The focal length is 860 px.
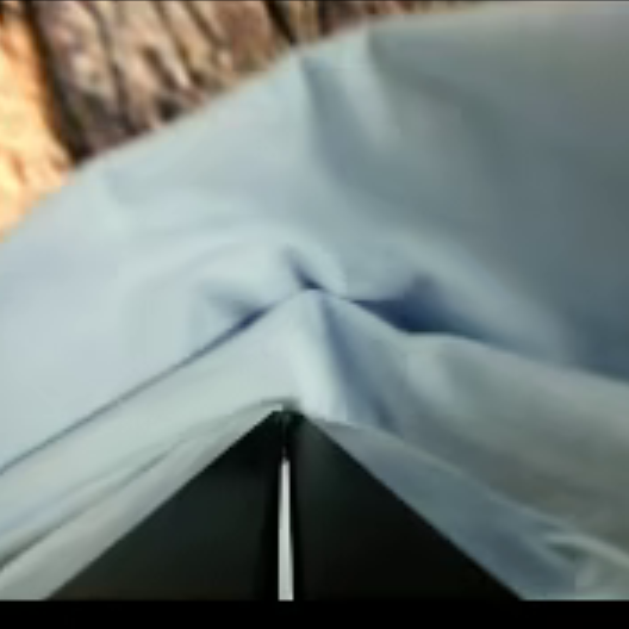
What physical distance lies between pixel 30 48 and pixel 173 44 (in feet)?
0.113

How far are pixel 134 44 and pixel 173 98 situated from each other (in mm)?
16

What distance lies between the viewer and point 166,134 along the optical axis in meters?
0.204

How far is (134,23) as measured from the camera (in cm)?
19.3

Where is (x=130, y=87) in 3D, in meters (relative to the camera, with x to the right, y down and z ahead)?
(-0.042, -0.052, 0.196)

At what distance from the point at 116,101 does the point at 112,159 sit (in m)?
0.013

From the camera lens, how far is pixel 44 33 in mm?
182

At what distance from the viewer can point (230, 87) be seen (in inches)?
8.31

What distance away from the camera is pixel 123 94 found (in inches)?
7.68

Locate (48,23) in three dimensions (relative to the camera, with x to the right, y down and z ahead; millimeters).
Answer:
(-57, -63, 181)

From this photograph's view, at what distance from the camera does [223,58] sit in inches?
8.20

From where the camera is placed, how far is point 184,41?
0.201m

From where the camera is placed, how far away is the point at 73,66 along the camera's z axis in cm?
18.7

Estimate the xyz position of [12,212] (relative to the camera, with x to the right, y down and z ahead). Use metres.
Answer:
(-0.067, -0.023, 0.186)

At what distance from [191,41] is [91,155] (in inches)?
1.45

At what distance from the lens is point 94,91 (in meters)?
0.191
